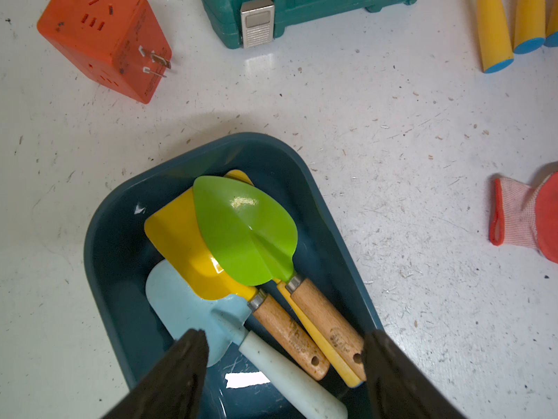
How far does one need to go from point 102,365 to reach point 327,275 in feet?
0.701

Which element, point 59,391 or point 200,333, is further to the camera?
point 59,391

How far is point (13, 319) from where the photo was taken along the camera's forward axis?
20.9 cm

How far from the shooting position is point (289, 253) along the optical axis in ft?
0.670

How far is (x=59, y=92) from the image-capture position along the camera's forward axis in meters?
0.232

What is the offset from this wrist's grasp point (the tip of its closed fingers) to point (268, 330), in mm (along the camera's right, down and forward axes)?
(-12, 49, 109)

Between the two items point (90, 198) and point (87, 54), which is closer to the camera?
point (87, 54)

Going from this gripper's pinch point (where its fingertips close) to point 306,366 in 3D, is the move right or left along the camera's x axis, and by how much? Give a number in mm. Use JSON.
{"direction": "right", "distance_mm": 21}

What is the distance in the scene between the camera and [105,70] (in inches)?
7.61

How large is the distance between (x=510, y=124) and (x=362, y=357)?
32.7 cm

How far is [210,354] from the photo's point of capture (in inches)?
8.18

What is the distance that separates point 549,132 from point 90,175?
50.6 cm

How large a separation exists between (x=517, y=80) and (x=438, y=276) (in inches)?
9.68

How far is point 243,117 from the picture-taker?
0.797 feet

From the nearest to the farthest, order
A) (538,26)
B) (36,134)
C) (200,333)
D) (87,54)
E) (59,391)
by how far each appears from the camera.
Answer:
(200,333) < (87,54) < (59,391) < (36,134) < (538,26)

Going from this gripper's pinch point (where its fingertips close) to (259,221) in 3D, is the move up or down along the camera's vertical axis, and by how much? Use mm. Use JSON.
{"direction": "up", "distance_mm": 40}

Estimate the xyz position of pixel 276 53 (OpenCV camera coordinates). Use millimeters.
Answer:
(-3, -159, 253)

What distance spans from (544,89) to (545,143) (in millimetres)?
65

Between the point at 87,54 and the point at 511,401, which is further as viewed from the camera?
the point at 511,401

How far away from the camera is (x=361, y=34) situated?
0.863 feet

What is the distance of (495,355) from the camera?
236 millimetres

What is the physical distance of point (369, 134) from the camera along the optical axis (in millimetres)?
251

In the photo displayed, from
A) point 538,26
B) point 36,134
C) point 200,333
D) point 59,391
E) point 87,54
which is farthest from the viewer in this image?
point 538,26

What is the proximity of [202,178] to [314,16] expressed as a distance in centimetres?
19.7

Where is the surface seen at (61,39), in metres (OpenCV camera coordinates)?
(-0.162, -0.119, 0.179)

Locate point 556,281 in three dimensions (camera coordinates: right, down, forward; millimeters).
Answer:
(309, 75, 249)

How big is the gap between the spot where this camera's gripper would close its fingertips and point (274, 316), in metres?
0.113
